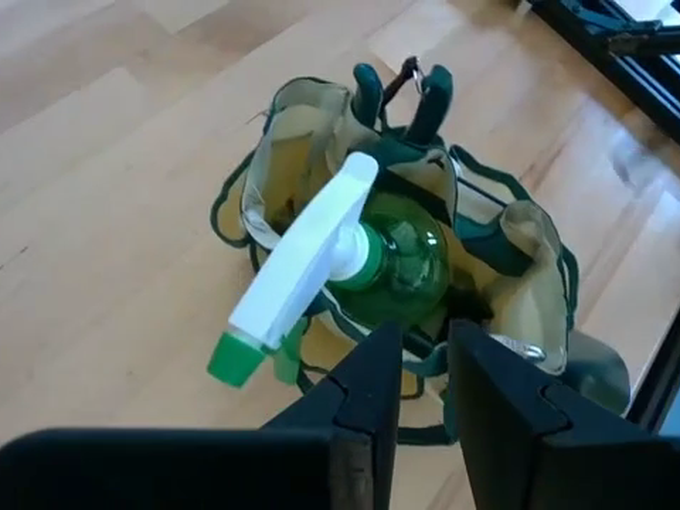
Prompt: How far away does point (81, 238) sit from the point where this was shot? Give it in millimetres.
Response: It's about 311 millimetres away.

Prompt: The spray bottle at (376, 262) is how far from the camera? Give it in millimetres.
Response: 200 millimetres, roughly.

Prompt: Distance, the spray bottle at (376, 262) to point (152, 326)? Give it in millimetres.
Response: I get 174 millimetres.

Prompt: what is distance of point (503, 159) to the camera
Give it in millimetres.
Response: That's 401 millimetres.

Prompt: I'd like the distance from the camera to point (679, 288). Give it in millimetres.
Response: Somewhere near 398 millimetres.

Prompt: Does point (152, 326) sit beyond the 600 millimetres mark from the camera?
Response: no

